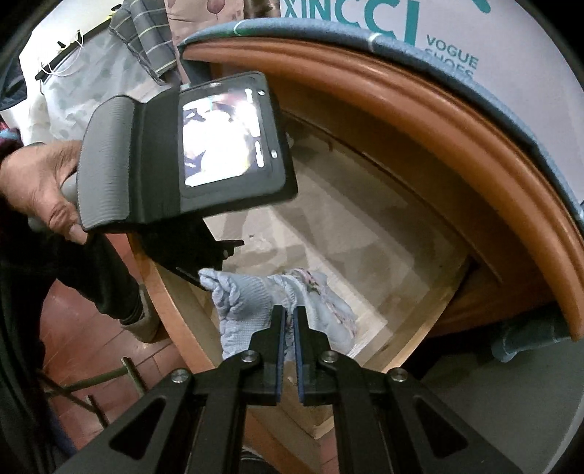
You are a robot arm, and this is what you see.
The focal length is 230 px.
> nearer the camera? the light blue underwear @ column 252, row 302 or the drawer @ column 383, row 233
The light blue underwear.
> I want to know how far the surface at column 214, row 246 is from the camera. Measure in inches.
7.0 in.
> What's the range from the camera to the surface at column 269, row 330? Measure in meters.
0.100 m.
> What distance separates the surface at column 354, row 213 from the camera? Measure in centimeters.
29.7 cm.
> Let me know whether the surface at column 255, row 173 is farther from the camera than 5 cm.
Yes.
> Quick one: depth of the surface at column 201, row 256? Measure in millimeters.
162 mm.
